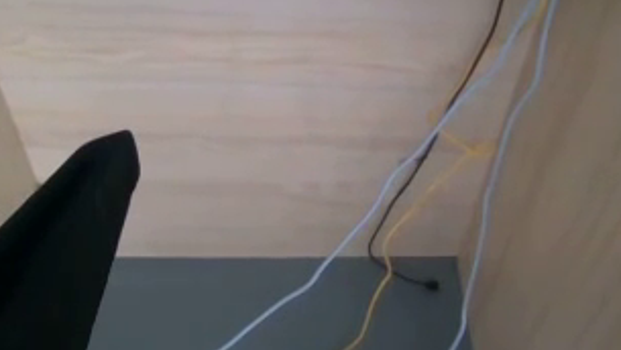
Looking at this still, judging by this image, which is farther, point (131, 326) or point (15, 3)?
point (131, 326)

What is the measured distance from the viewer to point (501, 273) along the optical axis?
1.064 m

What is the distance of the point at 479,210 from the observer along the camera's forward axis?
1.196 meters

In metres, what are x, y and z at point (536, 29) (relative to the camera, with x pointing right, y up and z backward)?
(0.300, 0.191, -0.887)

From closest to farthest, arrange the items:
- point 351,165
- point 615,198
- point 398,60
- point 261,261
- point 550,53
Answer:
point 615,198 < point 550,53 < point 398,60 < point 351,165 < point 261,261

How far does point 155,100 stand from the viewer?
1045 mm

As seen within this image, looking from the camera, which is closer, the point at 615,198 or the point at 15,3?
the point at 615,198

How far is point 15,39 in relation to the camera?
965mm

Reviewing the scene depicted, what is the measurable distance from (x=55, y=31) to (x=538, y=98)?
26.03 inches

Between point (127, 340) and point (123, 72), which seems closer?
point (123, 72)

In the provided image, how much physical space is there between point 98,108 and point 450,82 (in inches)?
20.88

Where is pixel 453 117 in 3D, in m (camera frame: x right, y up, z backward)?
(0.223, 0.088, -1.043)

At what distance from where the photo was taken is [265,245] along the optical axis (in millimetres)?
1320

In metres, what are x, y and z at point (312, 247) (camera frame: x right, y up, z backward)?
(0.011, -0.140, -1.324)

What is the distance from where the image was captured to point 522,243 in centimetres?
98.2

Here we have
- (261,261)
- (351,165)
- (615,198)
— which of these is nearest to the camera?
(615,198)

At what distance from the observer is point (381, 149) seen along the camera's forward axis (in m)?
1.121

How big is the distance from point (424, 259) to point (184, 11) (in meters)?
0.686

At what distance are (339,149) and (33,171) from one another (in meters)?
0.499

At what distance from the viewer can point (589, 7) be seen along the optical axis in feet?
2.566

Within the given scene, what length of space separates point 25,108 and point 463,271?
802mm

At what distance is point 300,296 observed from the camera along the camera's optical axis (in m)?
1.291

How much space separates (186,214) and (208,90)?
0.302 metres
